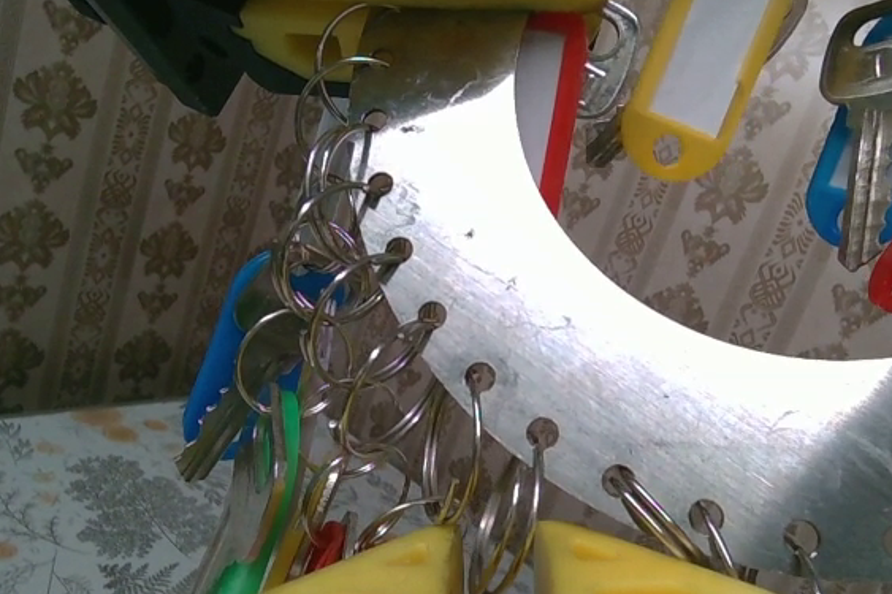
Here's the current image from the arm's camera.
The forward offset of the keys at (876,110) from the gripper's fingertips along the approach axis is 1.9 inches.
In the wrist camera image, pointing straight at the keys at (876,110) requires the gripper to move up.
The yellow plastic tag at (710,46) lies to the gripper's right.
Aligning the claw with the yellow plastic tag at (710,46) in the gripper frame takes 1.6 inches right and 2.7 inches up.
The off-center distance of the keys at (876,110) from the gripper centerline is 2.8 inches right.
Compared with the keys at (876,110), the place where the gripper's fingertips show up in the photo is lower.
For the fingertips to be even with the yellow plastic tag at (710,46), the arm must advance 2.2 inches.
